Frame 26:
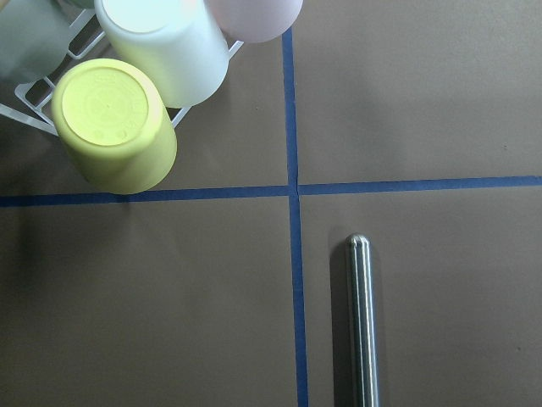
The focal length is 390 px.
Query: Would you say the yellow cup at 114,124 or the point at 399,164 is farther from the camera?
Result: point at 399,164
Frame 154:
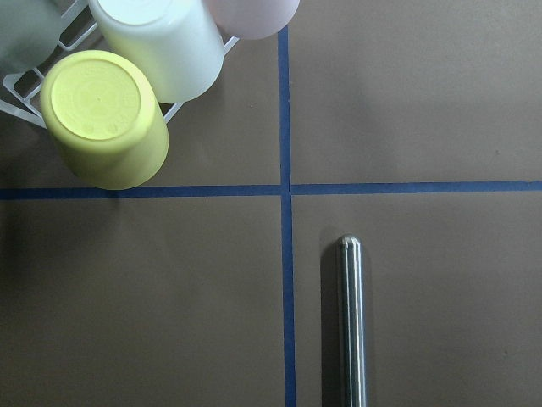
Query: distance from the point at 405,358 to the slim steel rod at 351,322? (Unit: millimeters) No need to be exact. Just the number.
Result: 70
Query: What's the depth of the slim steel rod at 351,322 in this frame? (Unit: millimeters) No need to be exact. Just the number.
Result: 349
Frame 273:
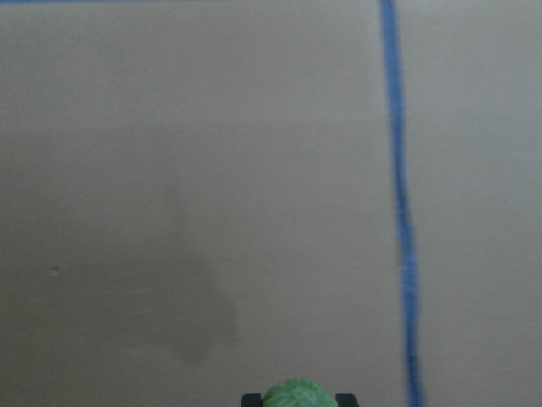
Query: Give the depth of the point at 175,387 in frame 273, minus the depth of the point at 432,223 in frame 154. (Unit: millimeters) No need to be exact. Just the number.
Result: -166
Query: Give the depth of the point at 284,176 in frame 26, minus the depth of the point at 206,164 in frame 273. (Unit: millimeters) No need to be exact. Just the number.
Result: 149
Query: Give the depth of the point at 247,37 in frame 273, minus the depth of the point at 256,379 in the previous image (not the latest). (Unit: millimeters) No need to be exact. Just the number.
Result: -129
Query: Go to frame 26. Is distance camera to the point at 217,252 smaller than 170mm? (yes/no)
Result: No
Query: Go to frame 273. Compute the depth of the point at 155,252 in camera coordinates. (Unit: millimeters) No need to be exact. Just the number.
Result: 214
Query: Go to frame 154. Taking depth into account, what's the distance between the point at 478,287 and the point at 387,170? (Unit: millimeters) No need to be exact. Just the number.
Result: 141
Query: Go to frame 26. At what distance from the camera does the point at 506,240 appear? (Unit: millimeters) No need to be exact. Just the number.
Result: 374
